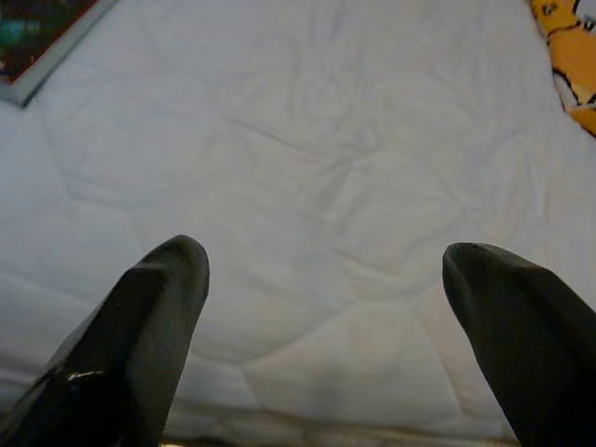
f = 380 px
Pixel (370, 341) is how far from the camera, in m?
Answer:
0.244 meters.
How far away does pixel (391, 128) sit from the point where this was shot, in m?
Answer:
0.330 meters.
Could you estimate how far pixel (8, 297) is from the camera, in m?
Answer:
0.217 meters.
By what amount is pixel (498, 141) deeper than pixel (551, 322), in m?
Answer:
0.296 meters.
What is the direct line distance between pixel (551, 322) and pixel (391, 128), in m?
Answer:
0.287 meters.
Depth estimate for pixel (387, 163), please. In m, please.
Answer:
0.306 meters.
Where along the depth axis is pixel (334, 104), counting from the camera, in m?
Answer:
0.328 meters.
